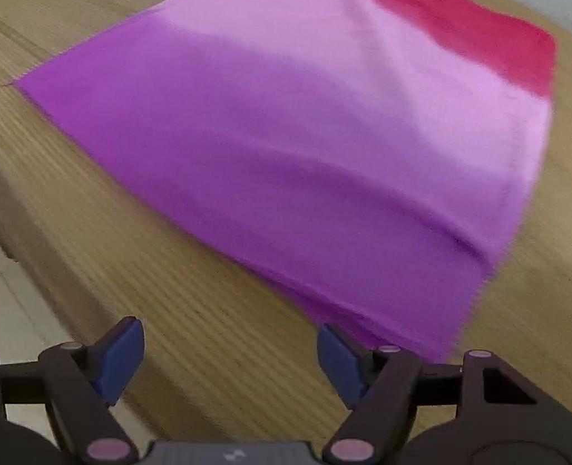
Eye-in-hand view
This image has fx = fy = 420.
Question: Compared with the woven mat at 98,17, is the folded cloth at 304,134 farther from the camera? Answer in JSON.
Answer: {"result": false}

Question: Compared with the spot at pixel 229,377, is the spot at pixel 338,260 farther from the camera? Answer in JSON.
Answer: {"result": true}

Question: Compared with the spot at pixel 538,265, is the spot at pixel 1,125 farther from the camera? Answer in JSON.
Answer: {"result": true}

